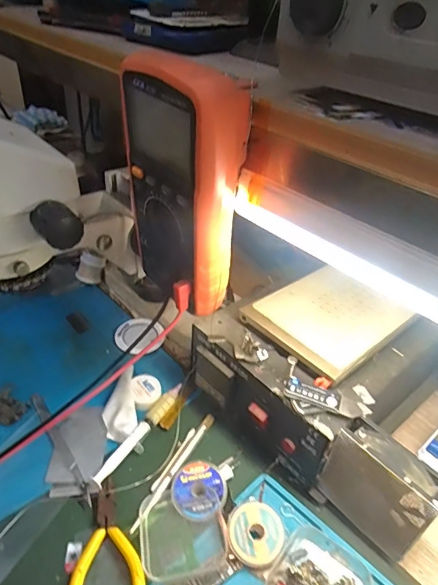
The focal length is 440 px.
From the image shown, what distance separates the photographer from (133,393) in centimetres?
44.2

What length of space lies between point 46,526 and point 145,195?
0.270 m

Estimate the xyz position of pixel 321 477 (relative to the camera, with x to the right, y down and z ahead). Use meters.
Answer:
(0.085, 0.153, 0.366)

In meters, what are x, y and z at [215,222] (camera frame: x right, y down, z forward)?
(-0.002, -0.047, 0.298)

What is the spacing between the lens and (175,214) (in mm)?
306

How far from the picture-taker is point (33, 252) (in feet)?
1.254

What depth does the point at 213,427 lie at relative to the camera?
432mm

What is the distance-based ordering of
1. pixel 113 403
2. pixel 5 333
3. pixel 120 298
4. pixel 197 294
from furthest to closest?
pixel 120 298 > pixel 5 333 > pixel 113 403 > pixel 197 294

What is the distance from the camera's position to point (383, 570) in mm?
341

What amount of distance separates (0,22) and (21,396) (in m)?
0.449

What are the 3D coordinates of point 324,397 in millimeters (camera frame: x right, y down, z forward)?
(84, 83, 350)

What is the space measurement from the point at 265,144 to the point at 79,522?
32.1 cm

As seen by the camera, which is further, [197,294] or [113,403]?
[113,403]

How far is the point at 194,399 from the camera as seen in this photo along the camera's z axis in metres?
0.461

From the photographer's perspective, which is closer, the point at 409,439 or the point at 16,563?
the point at 16,563

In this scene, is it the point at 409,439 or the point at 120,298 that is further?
the point at 120,298

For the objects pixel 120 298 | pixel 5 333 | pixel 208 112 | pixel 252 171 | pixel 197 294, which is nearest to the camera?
pixel 208 112

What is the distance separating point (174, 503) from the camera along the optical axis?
36.2cm

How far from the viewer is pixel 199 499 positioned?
36.4 centimetres

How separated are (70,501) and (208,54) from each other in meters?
0.382

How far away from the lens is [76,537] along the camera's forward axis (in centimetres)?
34.5

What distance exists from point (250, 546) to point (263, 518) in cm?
2.3

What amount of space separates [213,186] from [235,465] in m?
0.255
